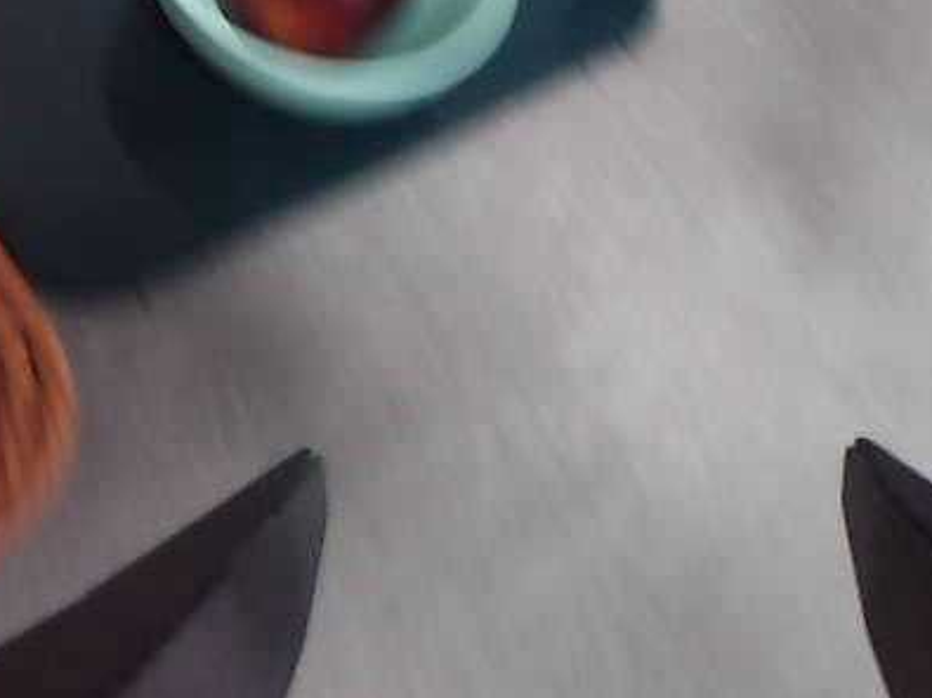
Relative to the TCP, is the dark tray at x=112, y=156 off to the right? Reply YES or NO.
NO
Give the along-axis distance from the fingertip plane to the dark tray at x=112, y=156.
about 21.8 centimeters
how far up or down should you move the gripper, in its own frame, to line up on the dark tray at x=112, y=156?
2.9 centimeters down
